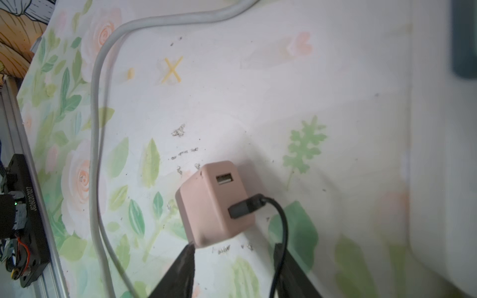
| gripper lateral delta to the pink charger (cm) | left 1.3 |
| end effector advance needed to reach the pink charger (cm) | 1.4 |
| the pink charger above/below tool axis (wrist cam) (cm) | up 2.9 |
